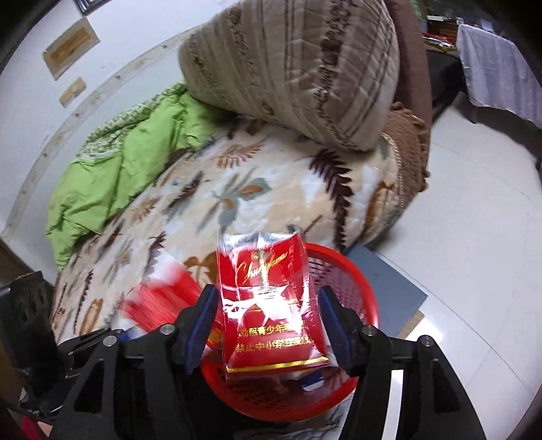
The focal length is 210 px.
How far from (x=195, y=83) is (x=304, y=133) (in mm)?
516

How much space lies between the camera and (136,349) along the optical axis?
0.062 metres

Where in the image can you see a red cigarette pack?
(268, 305)

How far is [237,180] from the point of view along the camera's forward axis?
0.426m

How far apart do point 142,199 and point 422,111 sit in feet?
3.152

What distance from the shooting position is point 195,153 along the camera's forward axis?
0.675 meters

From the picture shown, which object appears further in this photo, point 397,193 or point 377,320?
point 397,193

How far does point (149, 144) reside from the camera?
671mm

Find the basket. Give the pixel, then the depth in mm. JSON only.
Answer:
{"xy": [356, 281], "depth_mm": 202}

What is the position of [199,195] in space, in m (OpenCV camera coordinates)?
(-0.158, -0.088, 0.461)

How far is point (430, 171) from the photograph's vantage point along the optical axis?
717 mm

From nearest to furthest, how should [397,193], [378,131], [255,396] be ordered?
1. [255,396]
2. [378,131]
3. [397,193]

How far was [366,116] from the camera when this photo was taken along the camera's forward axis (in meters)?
0.245

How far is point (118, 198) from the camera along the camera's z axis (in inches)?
27.71

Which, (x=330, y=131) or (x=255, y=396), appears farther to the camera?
(x=330, y=131)

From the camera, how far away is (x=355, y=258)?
391 mm

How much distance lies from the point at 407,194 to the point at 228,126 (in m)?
0.656

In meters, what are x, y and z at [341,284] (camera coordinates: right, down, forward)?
(0.090, 0.062, 0.235)

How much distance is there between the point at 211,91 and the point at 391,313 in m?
0.803
